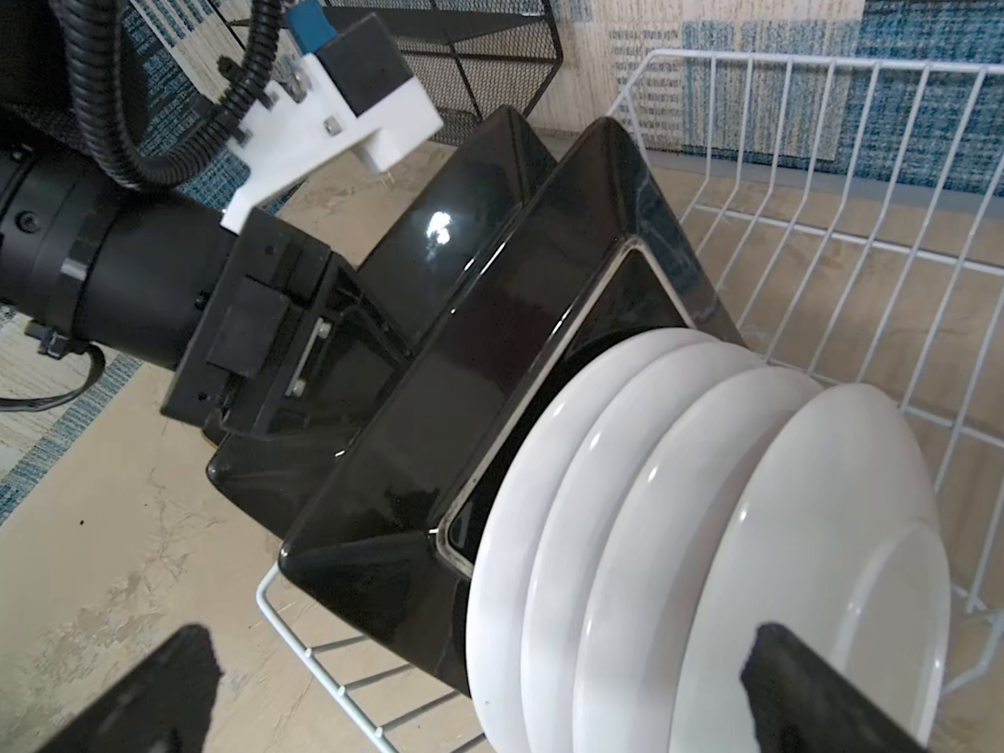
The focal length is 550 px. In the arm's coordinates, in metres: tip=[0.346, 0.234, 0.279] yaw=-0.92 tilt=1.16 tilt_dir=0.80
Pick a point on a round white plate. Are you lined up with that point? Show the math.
Round white plate: pixel (510, 541)
Where the gripper would land if it went straight down: (587, 729)
Error right in the picture ≈ -0.017 m
Error up in the picture ≈ 0.051 m
Picture right, in the arm's axes = (cos(yaw), sin(yaw)) = (cos(-0.92), sin(-0.92)) = (0.606, -0.796)
Picture up, in the arm's axes = (-sin(yaw), cos(yaw)) = (0.796, 0.606)
Move = error right · picture right + error up · picture up = -0.017 · (0.606, -0.796) + 0.051 · (0.796, 0.606) = (0.030, 0.044) m
New position = tip + move = (0.346, 0.234) + (0.030, 0.044) = (0.376, 0.278) m
Distance to move = √(0.030² + 0.044²) = 0.053 m
Lined up (within 0.02 m)? 0.053 ≥ 0.02, so no
